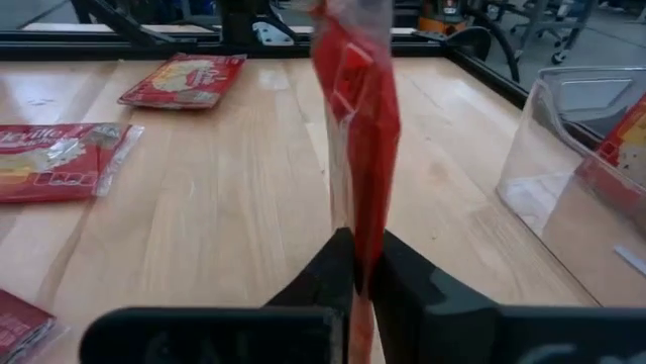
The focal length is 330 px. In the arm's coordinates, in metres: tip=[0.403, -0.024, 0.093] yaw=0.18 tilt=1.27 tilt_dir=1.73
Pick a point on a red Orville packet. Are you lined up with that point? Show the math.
Red Orville packet: pixel (187, 85)
Going straight down, the gripper lands at: (356, 239)
Gap right in the picture: about -0.170 m
Gap up in the picture: about 0.301 m
Picture right, in the arm's axes = (cos(yaw), sin(yaw)) = (cos(0.18), sin(0.18)) = (0.984, 0.179)
Picture up, in the arm's axes = (-sin(yaw), cos(yaw)) = (-0.179, 0.984)
Move = gap right * picture right + gap up * picture up = -0.170 * (0.984, 0.179) + 0.301 * (-0.179, 0.984) = (-0.221, 0.266) m
New position = tip + move = (0.403, -0.024) + (-0.221, 0.266) = (0.182, 0.242) m
Length of the move = sqrt((-0.221)^2 + 0.266^2) = 0.346 m
Lined up (within 0.02 m)? 0.346 >= 0.02, so no
